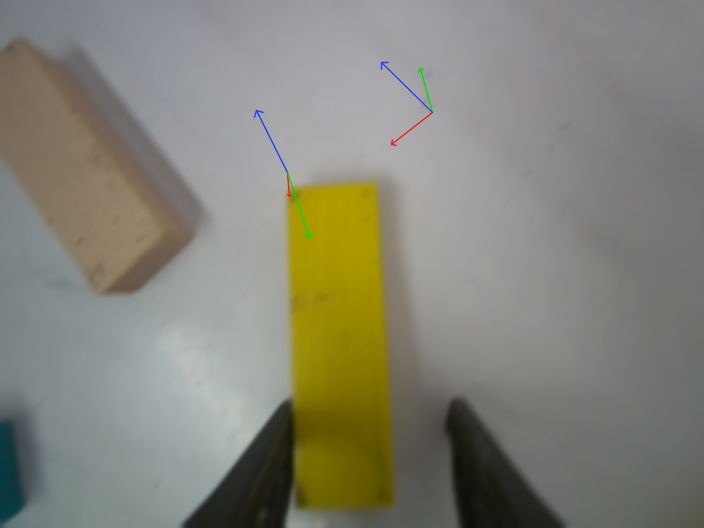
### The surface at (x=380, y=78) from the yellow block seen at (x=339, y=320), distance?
82 millimeters

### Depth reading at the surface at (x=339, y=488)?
87 millimeters

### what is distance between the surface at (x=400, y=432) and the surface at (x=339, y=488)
25 millimeters

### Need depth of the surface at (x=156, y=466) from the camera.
104 millimeters

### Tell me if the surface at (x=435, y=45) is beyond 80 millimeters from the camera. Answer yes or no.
Yes

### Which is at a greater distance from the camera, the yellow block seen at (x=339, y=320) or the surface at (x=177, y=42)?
The surface at (x=177, y=42)

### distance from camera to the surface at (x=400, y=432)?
100 millimeters

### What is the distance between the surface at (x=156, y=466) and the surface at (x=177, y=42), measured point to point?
141 millimeters

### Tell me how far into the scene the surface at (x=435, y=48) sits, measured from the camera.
104 millimeters

